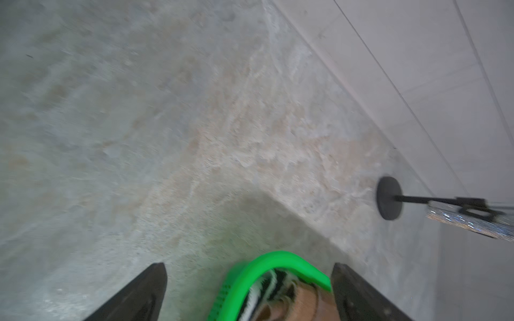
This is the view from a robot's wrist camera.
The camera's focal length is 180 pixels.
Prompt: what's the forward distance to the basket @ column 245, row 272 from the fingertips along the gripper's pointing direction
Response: about 73 millimetres

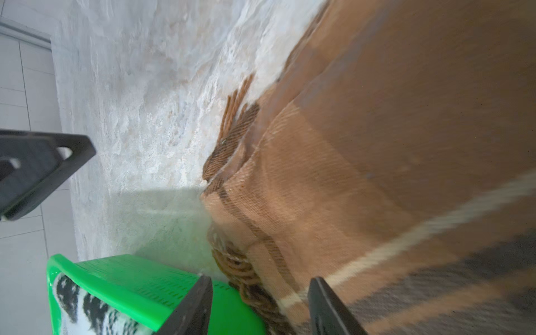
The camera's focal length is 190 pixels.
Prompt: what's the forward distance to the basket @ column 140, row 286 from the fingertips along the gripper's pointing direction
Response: about 66 millimetres

